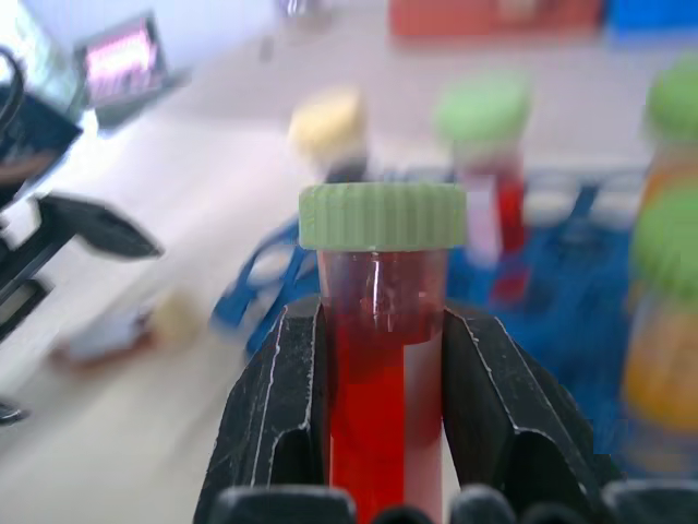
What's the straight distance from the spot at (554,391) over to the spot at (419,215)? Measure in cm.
My estimate is 3.4 cm.

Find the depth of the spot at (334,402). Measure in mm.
83 mm, roughly.

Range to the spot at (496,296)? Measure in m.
Depth: 0.188 m.

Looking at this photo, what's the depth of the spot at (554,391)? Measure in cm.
I'd say 6.4 cm.

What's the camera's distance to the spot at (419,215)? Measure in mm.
74 mm, roughly.

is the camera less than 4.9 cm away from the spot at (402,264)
No.

